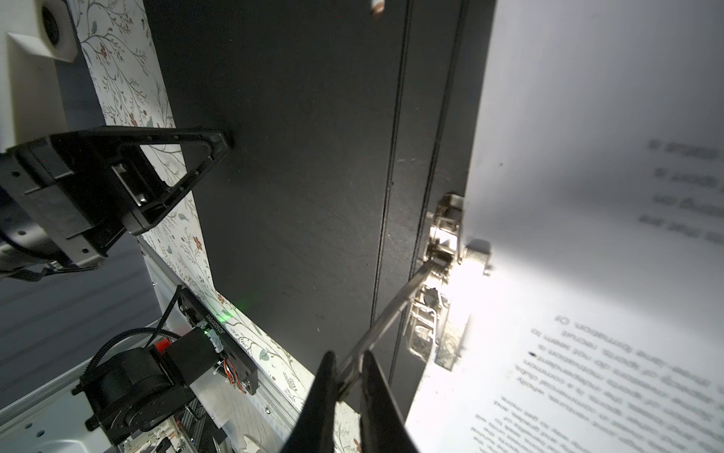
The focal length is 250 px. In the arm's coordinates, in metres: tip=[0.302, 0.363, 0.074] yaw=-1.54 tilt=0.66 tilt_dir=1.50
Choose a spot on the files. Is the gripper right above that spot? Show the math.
Files: at (587, 275)
Going straight down, the gripper lands at: (352, 359)
Error right in the picture: about 0.064 m
Error up in the picture: about 0.031 m
Picture right, in the arm's axes = (cos(yaw), sin(yaw)) = (cos(-1.54), sin(-1.54)) = (0.031, -1.000)
Picture up, in the arm's axes = (-sin(yaw), cos(yaw)) = (1.000, 0.031)
Move = error right * picture right + error up * picture up = 0.064 * (0.031, -1.000) + 0.031 * (1.000, 0.031) = (0.033, -0.063) m
Goal = tip + move = (0.302, 0.363) + (0.033, -0.063) = (0.335, 0.300) m
Length of the move = sqrt(0.033^2 + (-0.063)^2) = 0.071 m
Lined up (within 0.02 m)? 0.071 >= 0.02, so no
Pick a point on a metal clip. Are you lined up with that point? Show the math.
Metal clip: at (438, 266)
Going straight down, the gripper lands at: (352, 359)
Error right in the picture: about 0.014 m
Error up in the picture: about 0.018 m
Picture right, in the arm's axes = (cos(yaw), sin(yaw)) = (cos(-1.54), sin(-1.54)) = (0.031, -1.000)
Picture up, in the arm's axes = (-sin(yaw), cos(yaw)) = (1.000, 0.031)
Move = error right * picture right + error up * picture up = 0.014 * (0.031, -1.000) + 0.018 * (1.000, 0.031) = (0.018, -0.013) m
Goal = tip + move = (0.302, 0.363) + (0.018, -0.013) = (0.320, 0.350) m
Length of the move = sqrt(0.018^2 + (-0.013)^2) = 0.022 m
Lined up (within 0.02 m)? 0.022 >= 0.02, so no
